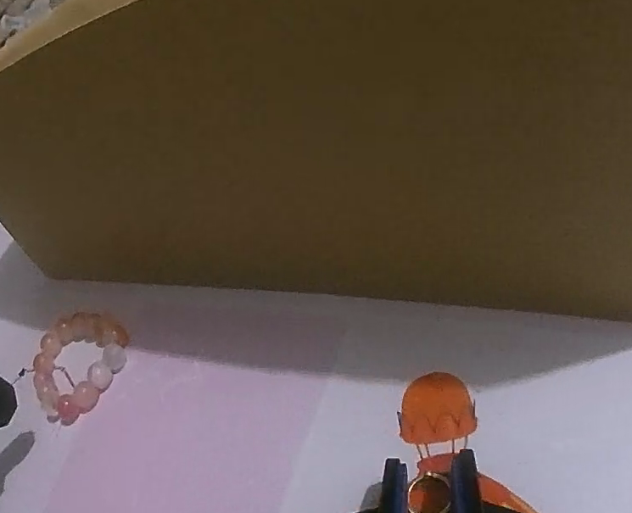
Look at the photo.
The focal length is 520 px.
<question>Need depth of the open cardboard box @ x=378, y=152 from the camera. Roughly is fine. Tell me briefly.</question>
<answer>From the viewpoint of this photo, the open cardboard box @ x=378, y=152 is 12cm away.</answer>
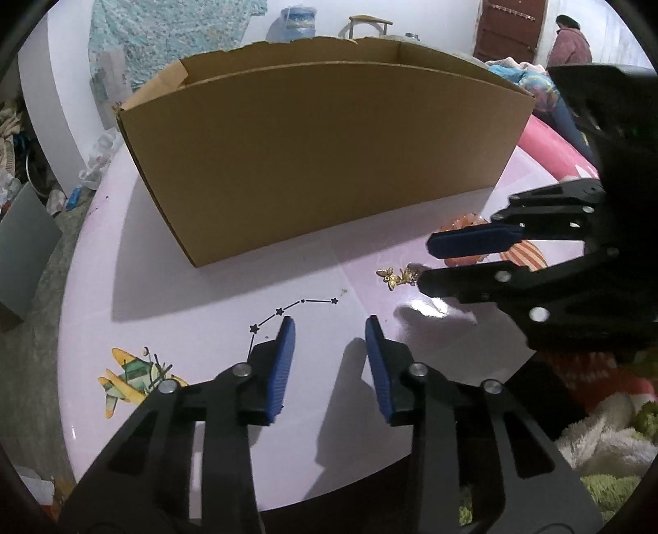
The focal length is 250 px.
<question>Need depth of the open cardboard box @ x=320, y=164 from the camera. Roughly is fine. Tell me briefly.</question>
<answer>From the viewpoint of this photo, the open cardboard box @ x=320, y=164 is 13cm away.</answer>
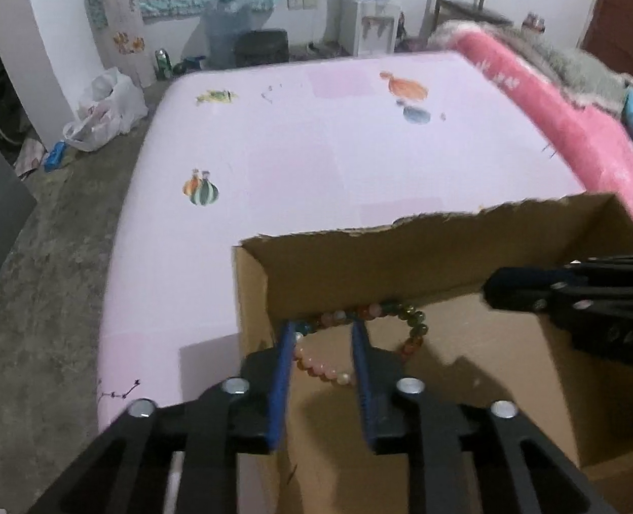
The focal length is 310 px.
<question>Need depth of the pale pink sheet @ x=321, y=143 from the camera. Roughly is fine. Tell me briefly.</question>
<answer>From the viewpoint of this photo, the pale pink sheet @ x=321, y=143 is 35cm away.</answer>
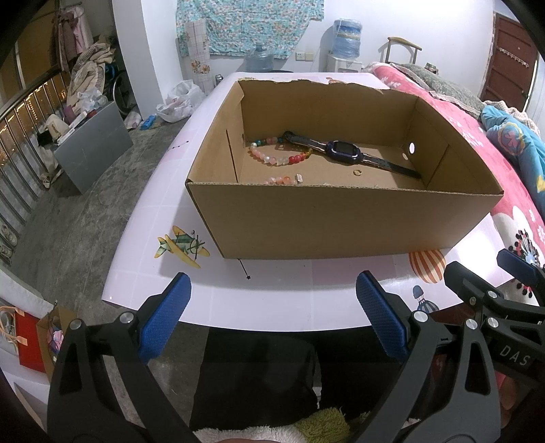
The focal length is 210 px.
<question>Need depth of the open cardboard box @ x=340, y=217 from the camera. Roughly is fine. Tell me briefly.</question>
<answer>From the viewpoint of this photo, the open cardboard box @ x=340, y=217 is 15cm away.</answer>
